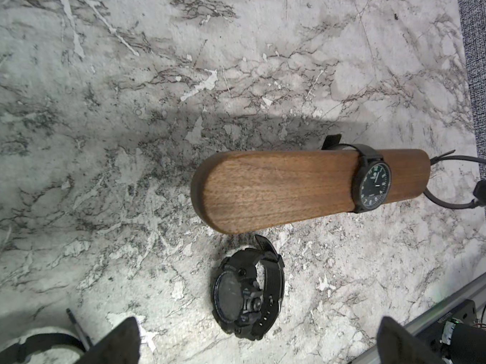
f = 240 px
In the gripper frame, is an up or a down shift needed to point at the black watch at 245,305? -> Down
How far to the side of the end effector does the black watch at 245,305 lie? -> 6mm to the left
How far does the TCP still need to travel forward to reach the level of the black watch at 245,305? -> Approx. 63mm
